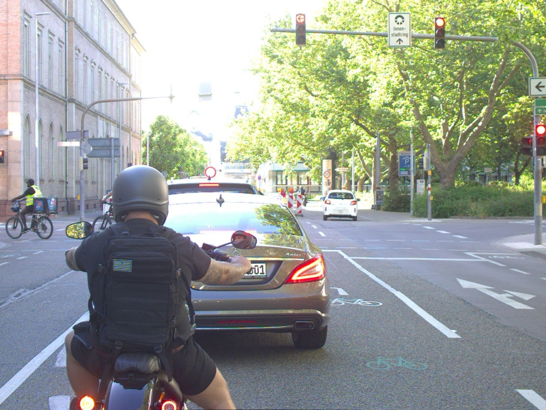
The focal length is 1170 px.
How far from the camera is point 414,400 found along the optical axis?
849 cm

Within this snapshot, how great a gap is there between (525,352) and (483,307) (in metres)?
4.20

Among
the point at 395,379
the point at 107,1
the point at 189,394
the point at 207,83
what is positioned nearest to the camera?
the point at 189,394

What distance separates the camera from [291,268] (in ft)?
32.2

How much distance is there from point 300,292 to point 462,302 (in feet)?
20.8

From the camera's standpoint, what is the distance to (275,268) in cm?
968

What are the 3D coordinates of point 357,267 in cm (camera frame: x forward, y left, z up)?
(2164, -157, -115)

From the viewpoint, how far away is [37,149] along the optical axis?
50.6 meters

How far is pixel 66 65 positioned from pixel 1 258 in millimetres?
33129

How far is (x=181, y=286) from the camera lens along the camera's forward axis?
4961mm

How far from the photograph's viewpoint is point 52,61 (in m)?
53.6

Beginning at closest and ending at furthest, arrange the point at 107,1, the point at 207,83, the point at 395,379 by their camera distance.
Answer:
the point at 395,379, the point at 207,83, the point at 107,1

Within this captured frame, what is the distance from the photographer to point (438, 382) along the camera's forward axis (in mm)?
9179

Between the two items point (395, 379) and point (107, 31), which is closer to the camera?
point (395, 379)

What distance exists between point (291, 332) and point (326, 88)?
63056 mm

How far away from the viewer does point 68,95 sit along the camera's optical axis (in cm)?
5700

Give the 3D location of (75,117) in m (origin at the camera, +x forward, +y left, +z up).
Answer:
(60.13, 10.19, 4.46)

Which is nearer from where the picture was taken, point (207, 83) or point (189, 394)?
point (189, 394)

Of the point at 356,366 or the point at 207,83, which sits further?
the point at 207,83

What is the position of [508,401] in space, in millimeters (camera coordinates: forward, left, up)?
(8488, -1703, -1406)

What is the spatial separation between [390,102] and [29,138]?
19566mm

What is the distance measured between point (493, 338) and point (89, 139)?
53.1 meters

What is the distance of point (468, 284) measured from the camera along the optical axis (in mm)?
18676
